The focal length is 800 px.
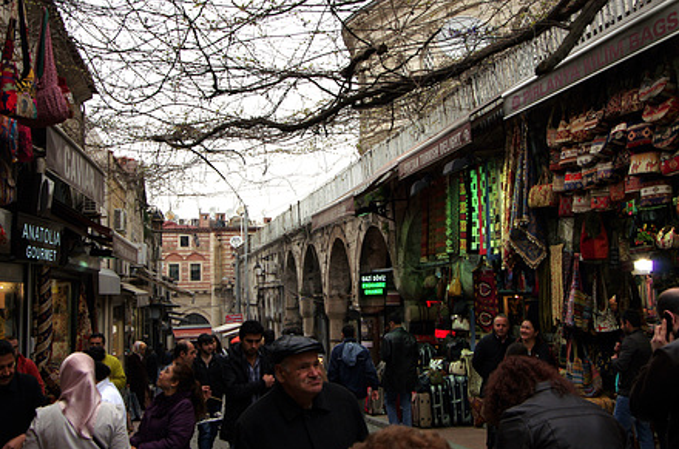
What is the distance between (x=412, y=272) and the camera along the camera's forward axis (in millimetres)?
14869

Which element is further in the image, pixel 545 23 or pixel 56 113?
pixel 545 23

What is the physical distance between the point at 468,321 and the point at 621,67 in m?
6.23

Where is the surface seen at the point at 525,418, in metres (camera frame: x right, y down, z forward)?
(0.67, 0.70, 2.94)

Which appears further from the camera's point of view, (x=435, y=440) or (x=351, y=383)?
(x=351, y=383)

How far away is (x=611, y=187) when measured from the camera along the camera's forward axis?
7545 millimetres

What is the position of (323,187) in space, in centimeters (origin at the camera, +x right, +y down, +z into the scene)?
(-43, -98, 2107)

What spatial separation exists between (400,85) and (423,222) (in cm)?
530

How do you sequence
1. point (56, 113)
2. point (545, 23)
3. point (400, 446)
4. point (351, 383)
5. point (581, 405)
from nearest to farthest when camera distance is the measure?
point (400, 446) → point (581, 405) → point (56, 113) → point (545, 23) → point (351, 383)

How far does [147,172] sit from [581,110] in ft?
16.5

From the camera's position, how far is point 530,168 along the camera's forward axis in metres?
8.91

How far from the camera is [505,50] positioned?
948cm

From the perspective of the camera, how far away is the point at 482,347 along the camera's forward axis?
8254 millimetres

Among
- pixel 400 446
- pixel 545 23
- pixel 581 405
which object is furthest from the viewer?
pixel 545 23

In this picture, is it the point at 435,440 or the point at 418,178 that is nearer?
the point at 435,440

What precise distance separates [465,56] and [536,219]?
2040 mm

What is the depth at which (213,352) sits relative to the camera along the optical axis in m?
8.67

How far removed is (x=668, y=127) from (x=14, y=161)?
5348mm

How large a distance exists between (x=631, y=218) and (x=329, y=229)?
559 inches

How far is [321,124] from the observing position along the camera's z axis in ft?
31.1

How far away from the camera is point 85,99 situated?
48.0 feet

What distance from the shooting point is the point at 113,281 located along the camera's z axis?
15.8 metres

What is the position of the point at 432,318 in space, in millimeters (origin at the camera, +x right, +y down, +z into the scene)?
(1754, 1766, 15230)
